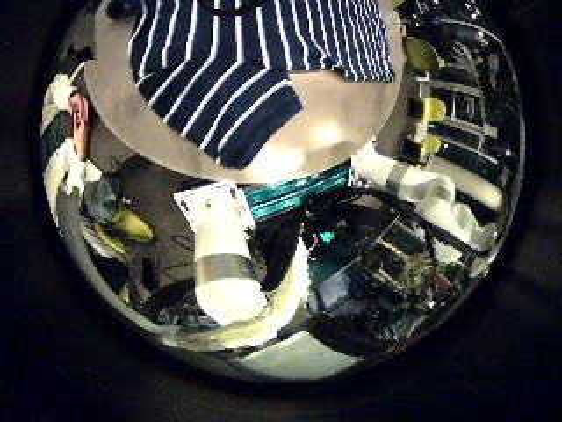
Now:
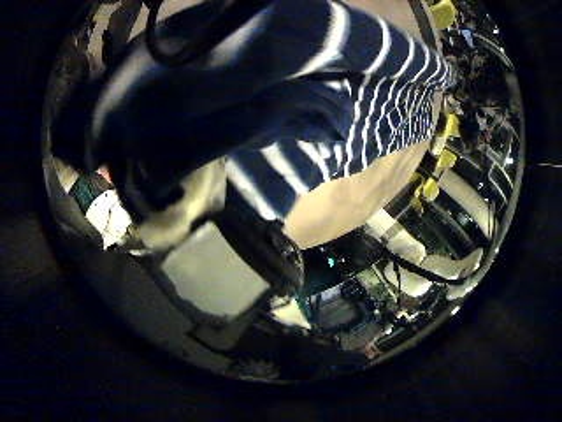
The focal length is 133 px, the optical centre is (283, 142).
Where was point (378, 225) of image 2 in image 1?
[374, 170]
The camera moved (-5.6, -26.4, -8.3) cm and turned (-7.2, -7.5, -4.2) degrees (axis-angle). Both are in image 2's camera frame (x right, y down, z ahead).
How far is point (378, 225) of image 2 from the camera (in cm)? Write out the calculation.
Match in image 1: (374, 170)
Lens distortion: too large to triangulate
Depth by eye ≈ 38.4 cm
